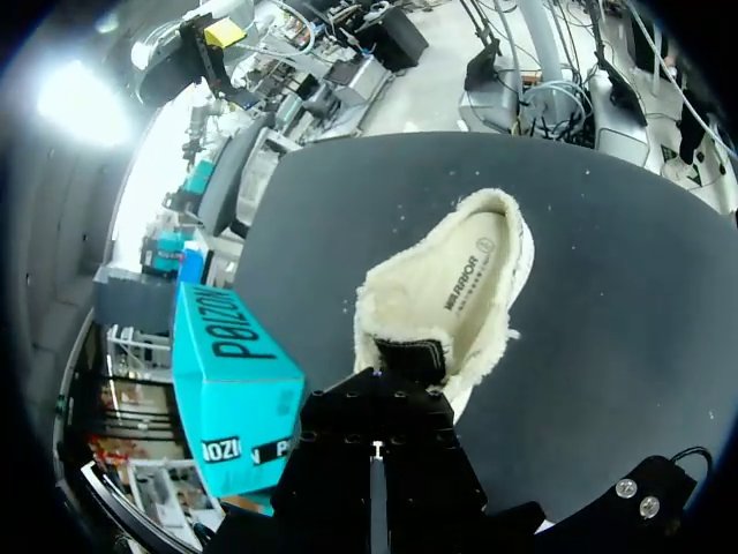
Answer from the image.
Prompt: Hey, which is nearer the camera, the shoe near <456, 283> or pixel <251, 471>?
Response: The shoe near <456, 283>.

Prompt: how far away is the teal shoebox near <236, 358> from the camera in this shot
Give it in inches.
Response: About 11.4in.

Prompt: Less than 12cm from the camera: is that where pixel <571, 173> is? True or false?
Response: False.

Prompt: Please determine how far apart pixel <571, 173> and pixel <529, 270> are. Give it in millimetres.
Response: About 115mm.

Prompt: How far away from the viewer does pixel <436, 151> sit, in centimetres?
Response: About 26.9cm.

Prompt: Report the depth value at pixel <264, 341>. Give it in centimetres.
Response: About 38.4cm.

